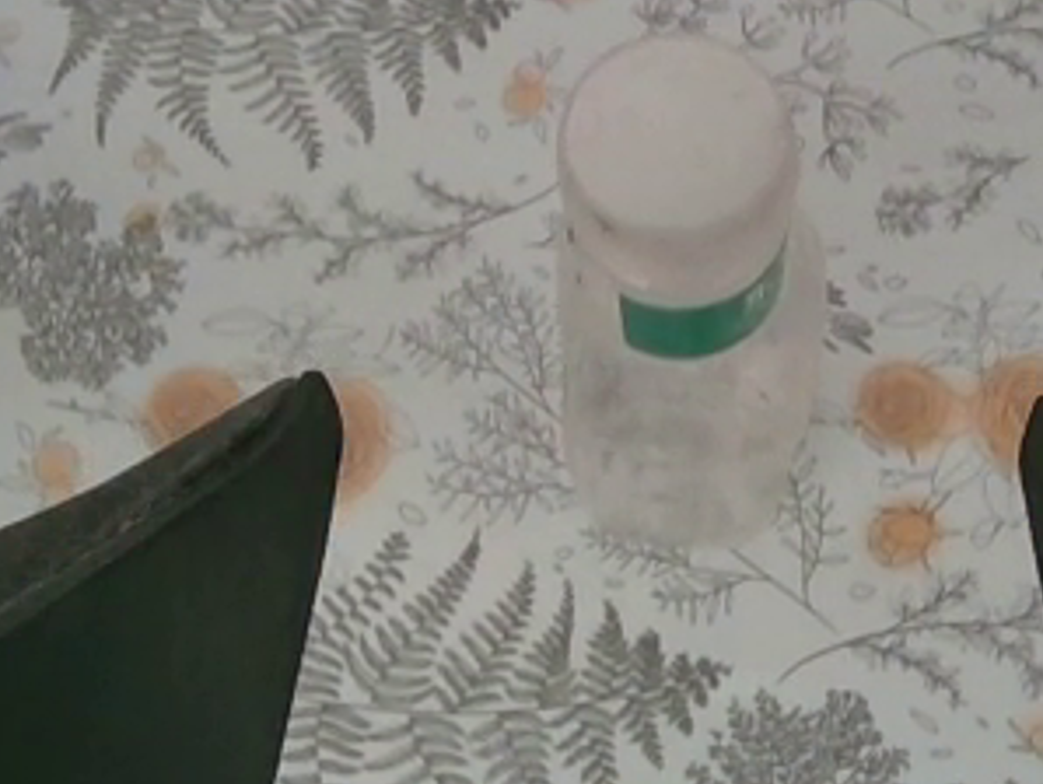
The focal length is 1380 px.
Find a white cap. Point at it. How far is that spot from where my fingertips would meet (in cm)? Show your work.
Where the fingertips would meet: at (676, 413), depth ≈ 14.9 cm
White cap: at (680, 138), depth ≈ 22.9 cm
Ahead = object depth - fingertip depth = 22.9 - 14.9 = 8.0 cm
Right of the fingertips ≈ 0.0 cm
Down from the fingertips ≈ -3.5 cm
Total distance = sqrt(ahead^2 + right^2 + down^2) = sqrt(8.0^2 + 0.0^2 + (-3.5)^2) = 8.7 cm
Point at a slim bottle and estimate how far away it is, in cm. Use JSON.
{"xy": [687, 348], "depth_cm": 26.1}
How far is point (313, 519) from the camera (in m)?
0.142
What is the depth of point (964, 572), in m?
0.400
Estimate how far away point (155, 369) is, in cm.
42.3
